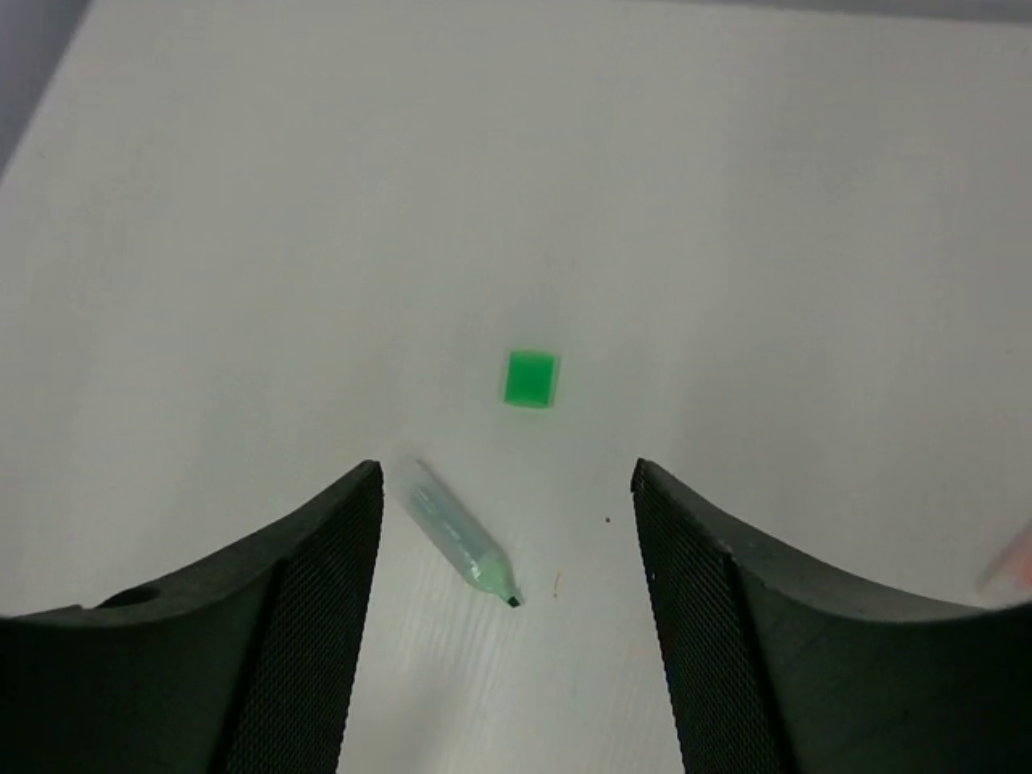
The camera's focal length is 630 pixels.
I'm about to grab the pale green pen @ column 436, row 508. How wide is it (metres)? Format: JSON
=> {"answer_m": 0.025}
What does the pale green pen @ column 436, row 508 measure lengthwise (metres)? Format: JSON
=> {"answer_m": 0.107}
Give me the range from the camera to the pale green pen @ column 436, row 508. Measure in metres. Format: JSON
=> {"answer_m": 0.357}
